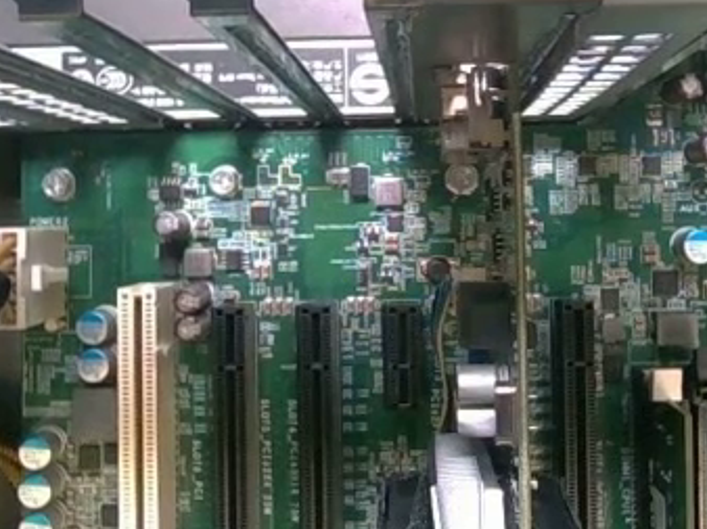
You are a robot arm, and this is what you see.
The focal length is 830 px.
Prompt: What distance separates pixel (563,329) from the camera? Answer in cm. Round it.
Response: 20

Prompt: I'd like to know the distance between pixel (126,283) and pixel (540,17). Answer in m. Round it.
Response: 0.14

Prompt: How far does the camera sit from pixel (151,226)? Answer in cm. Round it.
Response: 21

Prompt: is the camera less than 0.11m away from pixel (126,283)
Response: No.

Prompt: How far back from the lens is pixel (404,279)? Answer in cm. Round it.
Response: 20

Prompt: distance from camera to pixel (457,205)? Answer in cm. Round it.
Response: 20

